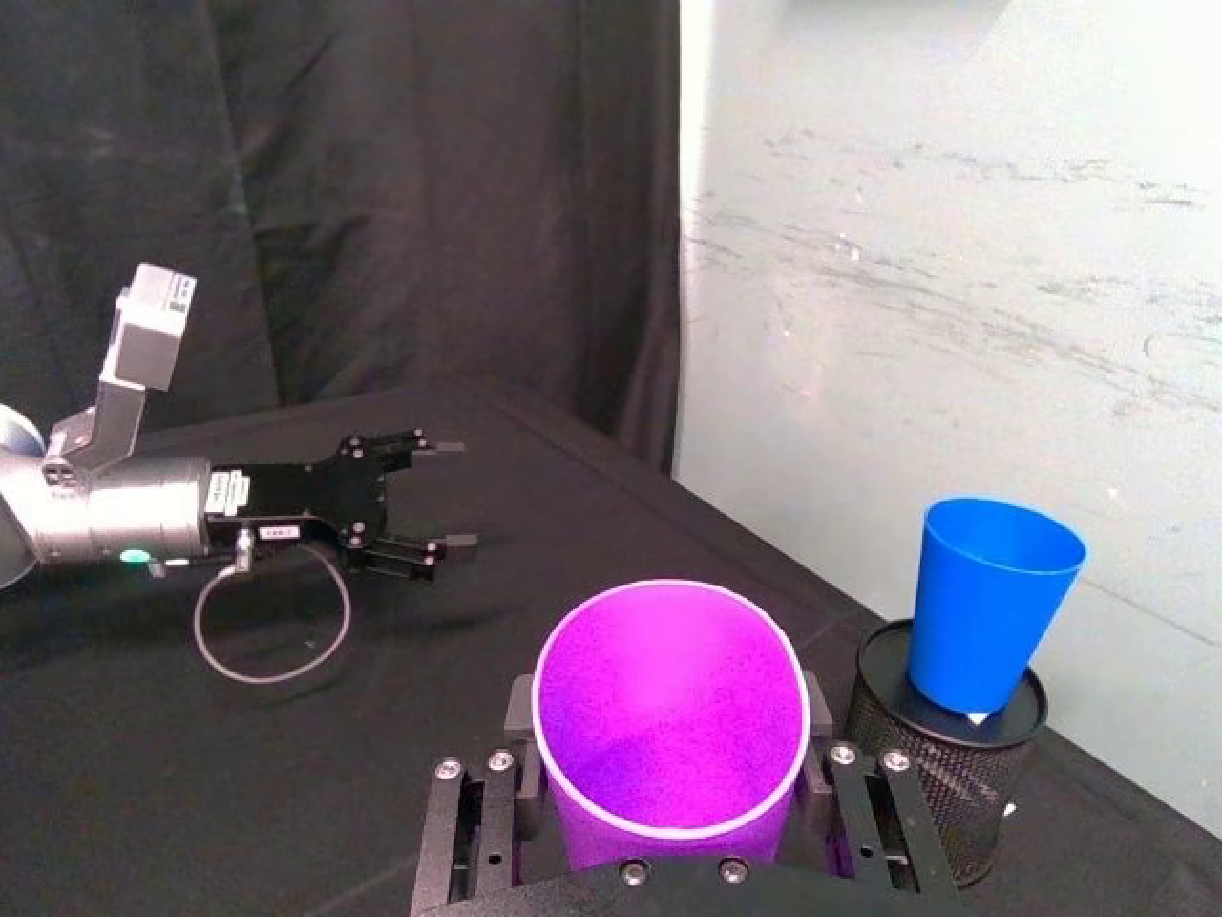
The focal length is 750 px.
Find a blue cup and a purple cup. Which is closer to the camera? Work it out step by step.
Blue cup: at (969, 562), depth ≈ 29.4 cm
Purple cup: at (673, 705), depth ≈ 17.1 cm
Compare the depths: 17.1 < 29.4
Closer: purple cup
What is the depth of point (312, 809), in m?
0.382
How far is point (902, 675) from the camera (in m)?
0.352
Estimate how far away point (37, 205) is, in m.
0.653
